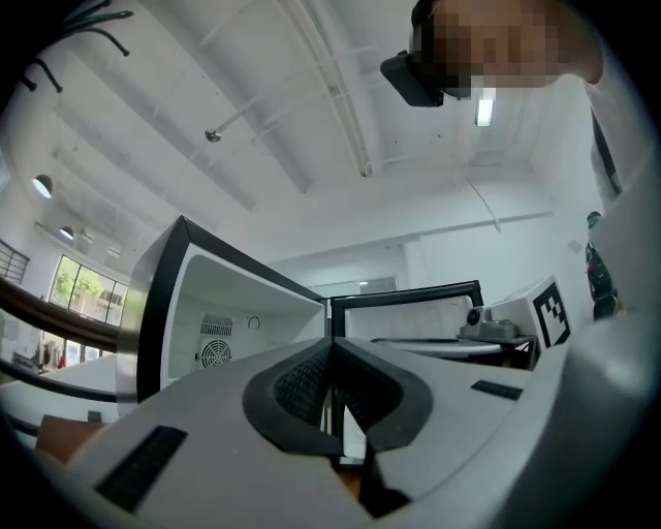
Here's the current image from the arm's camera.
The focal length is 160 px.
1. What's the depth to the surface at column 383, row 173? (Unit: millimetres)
2977 millimetres
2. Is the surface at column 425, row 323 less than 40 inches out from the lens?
Yep
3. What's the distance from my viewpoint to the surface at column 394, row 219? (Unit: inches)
98.1 inches
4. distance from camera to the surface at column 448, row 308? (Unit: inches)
16.4 inches
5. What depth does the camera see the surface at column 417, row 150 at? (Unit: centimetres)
248.6 centimetres
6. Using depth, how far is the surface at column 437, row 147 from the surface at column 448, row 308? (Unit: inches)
141.8 inches
